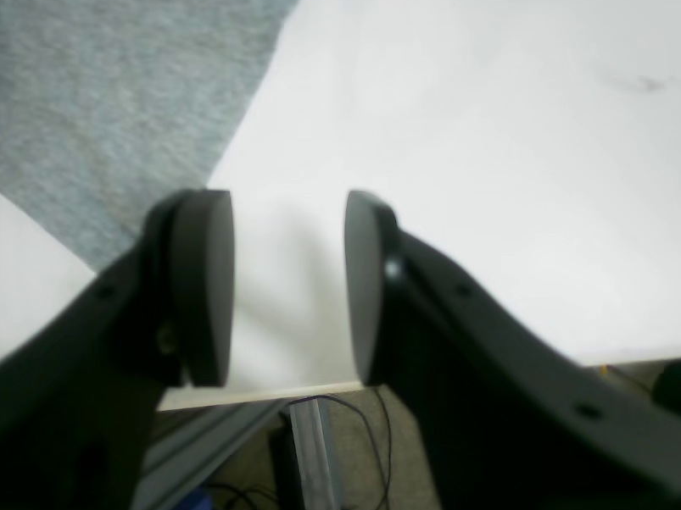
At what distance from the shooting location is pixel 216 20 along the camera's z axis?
0.674ft

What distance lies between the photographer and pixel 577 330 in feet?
0.60

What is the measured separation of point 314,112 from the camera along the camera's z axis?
20.3cm

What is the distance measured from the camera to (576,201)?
18.9 cm

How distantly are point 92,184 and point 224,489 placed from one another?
954 millimetres

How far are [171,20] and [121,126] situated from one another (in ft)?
0.18

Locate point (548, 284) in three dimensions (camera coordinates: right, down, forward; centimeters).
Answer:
(7.8, 1.1, 18.7)

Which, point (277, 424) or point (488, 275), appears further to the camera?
point (277, 424)

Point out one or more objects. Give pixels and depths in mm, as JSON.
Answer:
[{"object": "sleeve", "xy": [98, 101], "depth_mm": 209}]

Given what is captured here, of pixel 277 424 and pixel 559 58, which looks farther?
pixel 277 424

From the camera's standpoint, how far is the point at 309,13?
203 mm

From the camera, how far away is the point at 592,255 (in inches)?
7.35

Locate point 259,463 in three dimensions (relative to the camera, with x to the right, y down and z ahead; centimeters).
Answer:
(-17.4, 44.1, 97.4)

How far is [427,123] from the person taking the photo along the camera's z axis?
197mm

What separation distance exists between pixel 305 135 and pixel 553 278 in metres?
0.12

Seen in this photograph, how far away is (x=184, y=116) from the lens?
0.21 metres

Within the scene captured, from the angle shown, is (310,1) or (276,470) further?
(276,470)

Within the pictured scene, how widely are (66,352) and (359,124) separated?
16.1 centimetres
